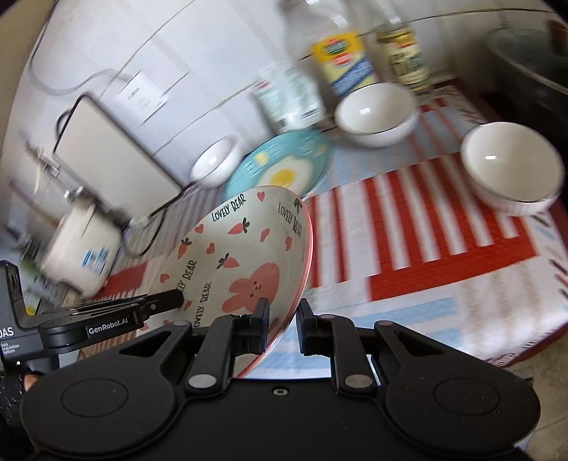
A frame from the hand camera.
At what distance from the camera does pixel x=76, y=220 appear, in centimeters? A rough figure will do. Looks like 59 cm.
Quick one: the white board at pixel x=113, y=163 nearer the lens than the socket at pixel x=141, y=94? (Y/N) N
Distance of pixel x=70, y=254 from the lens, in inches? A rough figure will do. The depth is 22 in.
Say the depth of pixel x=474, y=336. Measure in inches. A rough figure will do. It's roughly 7 in from the lens.
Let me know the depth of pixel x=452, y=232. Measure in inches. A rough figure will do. About 9 in.
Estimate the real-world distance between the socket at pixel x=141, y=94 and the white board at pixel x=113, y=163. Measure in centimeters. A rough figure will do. Approximately 21 cm.
